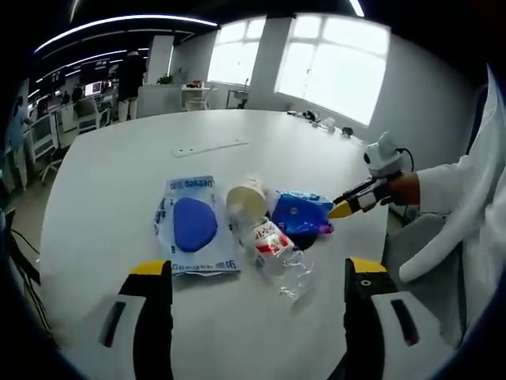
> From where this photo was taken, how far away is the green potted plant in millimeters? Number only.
2541
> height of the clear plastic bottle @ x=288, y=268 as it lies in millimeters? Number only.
56
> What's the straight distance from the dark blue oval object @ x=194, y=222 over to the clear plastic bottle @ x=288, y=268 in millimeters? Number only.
165
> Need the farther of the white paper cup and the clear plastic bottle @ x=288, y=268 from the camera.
white paper cup
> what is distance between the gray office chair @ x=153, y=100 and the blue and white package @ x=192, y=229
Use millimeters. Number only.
1526
